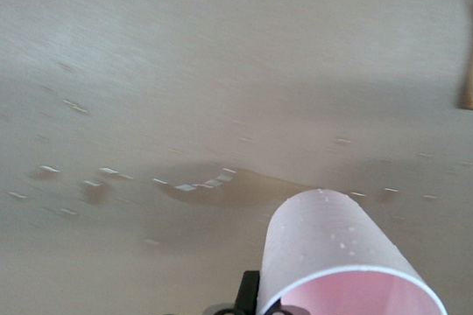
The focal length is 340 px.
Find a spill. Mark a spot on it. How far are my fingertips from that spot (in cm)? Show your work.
Where the fingertips would meet: pixel (261, 304), depth ≈ 16.4 cm
Spill: pixel (45, 172), depth ≈ 28.2 cm
Ahead = object depth - fingertip depth = 28.2 - 16.4 = 11.8 cm
Right of the fingertips ≈ -18.8 cm
Down from the fingertips ≈ -6.5 cm
Total distance = sqrt(ahead^2 + right^2 + down^2) = sqrt(11.8^2 + (-18.8)^2 + (-6.5)^2) = 23.1 cm
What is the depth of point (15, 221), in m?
0.291
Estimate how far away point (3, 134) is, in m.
0.270
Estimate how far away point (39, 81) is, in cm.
26.1
